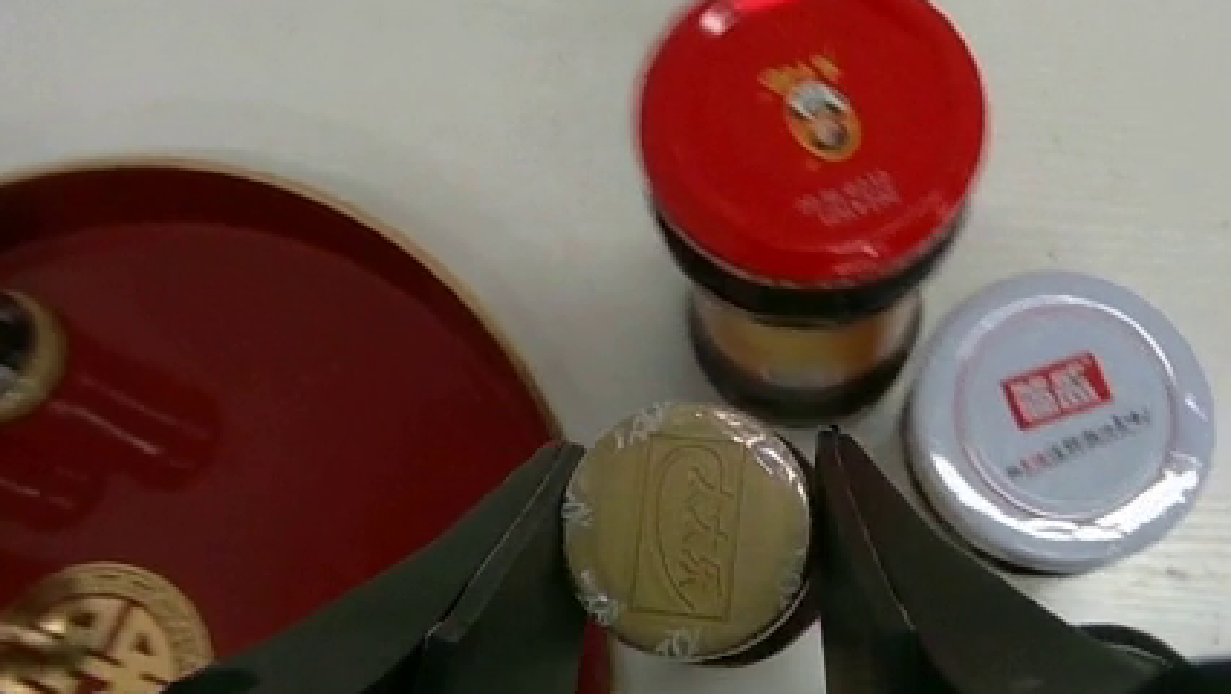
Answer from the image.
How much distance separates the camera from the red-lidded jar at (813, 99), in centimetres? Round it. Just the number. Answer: 21
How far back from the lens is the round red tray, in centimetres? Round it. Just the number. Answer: 33
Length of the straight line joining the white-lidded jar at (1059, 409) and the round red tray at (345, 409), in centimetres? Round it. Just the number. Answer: 21
